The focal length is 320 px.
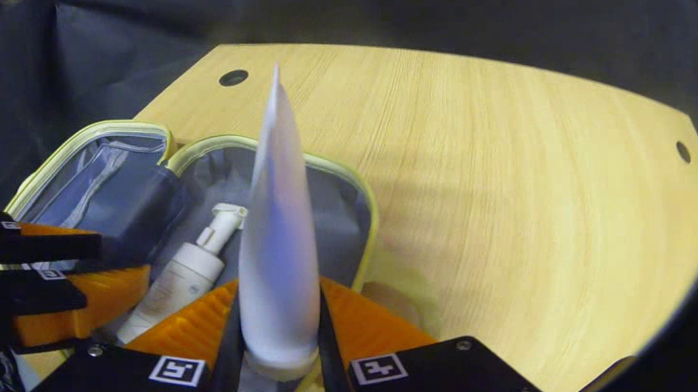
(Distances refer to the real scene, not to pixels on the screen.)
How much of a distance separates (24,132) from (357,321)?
2.385ft

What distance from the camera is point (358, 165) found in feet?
1.12

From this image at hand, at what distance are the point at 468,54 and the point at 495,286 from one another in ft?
1.25

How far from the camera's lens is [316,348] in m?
0.11

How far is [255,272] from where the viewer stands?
4.16 inches

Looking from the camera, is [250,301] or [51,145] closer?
[250,301]

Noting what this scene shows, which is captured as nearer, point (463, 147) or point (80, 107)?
point (463, 147)

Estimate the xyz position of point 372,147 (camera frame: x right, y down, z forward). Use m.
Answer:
(0.029, -0.062, 0.355)

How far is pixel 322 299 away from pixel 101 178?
0.32m

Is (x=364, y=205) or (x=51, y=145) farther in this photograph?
(x=51, y=145)

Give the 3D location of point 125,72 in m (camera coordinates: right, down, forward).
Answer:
(-0.490, -0.304, 0.499)

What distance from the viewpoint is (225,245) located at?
23.9 centimetres

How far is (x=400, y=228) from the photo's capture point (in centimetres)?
29.6

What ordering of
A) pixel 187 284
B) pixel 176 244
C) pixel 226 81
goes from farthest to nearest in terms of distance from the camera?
pixel 226 81
pixel 176 244
pixel 187 284

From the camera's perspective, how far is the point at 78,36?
0.40 meters

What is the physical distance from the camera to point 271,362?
10.5 centimetres

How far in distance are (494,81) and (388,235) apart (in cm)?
32.4

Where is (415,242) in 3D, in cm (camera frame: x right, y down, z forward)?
(6.4, 5.1, 28.7)

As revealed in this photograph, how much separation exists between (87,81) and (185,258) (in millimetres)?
662

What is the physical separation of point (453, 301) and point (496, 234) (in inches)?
3.40

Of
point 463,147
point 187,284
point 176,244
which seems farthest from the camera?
point 463,147

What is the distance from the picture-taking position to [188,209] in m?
0.26

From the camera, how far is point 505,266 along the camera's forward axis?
0.869 ft
